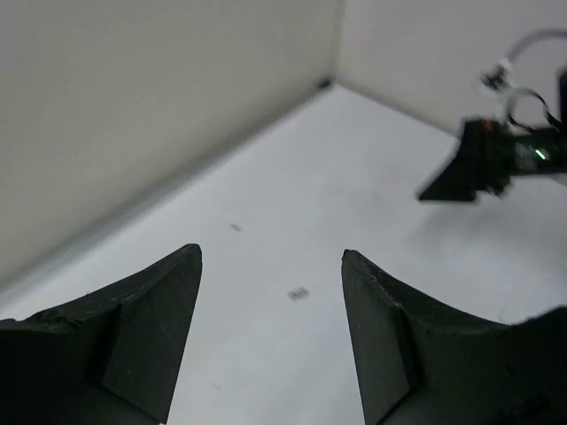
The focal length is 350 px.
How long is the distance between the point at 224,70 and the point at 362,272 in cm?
62.1

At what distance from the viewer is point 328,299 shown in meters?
0.54

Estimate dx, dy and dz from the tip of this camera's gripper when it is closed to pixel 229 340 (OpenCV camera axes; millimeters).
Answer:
(-72, 162, 347)

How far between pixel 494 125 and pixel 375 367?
0.41m

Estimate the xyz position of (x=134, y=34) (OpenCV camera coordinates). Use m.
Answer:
(-0.209, -0.254, 0.481)

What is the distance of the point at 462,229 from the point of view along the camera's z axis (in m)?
0.64

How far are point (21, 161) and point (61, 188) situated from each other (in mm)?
72

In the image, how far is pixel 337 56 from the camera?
90.3 centimetres

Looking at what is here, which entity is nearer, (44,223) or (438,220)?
(44,223)

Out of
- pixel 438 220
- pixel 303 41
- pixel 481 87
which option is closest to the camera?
pixel 481 87

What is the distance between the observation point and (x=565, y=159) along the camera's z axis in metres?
0.38

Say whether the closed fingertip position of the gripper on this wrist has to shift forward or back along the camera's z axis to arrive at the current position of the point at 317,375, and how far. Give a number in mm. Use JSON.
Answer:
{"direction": "forward", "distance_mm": 318}

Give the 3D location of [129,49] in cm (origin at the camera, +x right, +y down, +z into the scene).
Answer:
(-21.8, -23.6, 48.8)

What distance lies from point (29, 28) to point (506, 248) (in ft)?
2.51

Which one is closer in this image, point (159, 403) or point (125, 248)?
point (159, 403)

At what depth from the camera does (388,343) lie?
8.3 centimetres

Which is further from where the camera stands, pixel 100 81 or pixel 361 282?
pixel 100 81

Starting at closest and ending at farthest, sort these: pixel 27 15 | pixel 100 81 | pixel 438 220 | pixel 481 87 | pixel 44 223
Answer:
1. pixel 27 15
2. pixel 481 87
3. pixel 100 81
4. pixel 44 223
5. pixel 438 220

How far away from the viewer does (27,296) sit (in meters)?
0.54

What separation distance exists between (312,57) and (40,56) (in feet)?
1.90

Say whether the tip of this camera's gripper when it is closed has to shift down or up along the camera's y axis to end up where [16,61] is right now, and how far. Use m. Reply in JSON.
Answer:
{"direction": "up", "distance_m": 0.195}

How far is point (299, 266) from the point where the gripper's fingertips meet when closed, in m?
0.43

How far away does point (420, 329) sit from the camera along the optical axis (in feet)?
0.21

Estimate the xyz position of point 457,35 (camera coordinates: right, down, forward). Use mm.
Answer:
(352, -364, 696)

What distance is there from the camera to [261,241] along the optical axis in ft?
2.00

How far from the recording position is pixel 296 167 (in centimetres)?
73.5

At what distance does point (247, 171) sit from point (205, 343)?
36.1cm
